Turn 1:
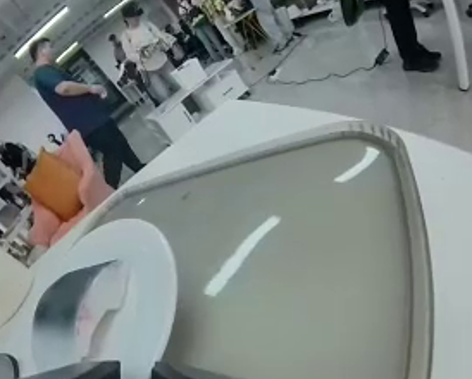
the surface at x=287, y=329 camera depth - 13 cm
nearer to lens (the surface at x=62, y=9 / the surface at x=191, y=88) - the surface at x=191, y=88
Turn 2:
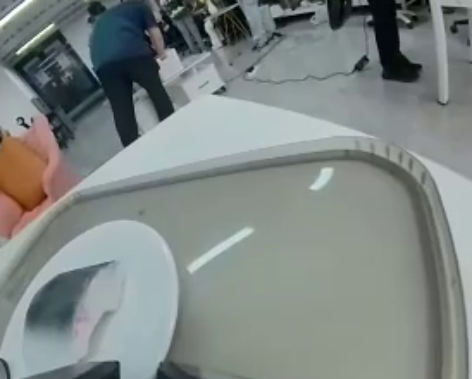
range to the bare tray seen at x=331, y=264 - 13 cm
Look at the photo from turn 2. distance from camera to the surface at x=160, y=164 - 27 cm
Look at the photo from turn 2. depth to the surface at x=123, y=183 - 26 cm
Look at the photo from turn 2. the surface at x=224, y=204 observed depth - 18 cm
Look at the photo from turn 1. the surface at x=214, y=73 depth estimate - 261 cm
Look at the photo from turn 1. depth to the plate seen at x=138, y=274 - 13 cm
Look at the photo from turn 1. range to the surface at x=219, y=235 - 20 cm
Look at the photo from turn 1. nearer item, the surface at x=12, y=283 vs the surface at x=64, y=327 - the surface at x=64, y=327
